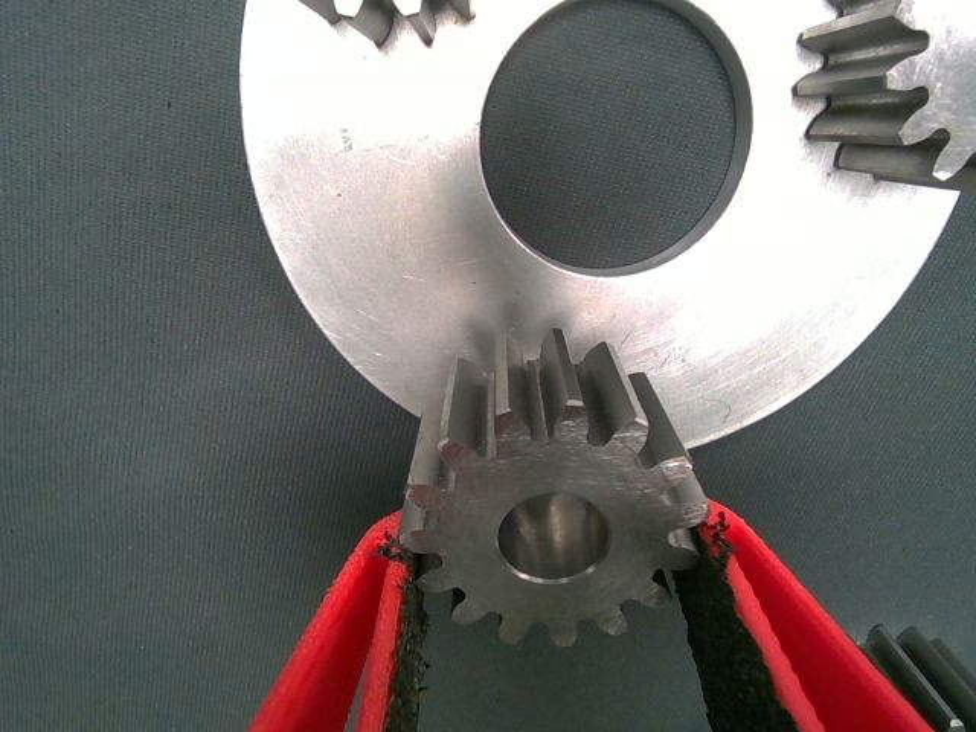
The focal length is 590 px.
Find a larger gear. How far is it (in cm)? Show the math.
Location: (520, 438)
Endpoints: (412, 549), (677, 438)
Size in pixels = √((677 - 412)² + (549 - 438)²) = 287 px
True size ≈ 3.9 cm
Depth = focal length · true size / size in pixels = 590 · 3.9 / 287 = 8.0 cm
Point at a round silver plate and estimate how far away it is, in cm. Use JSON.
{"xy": [401, 258], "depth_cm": 11.4}
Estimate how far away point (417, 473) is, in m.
0.08
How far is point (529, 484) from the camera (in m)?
0.08
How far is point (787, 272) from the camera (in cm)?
11.6
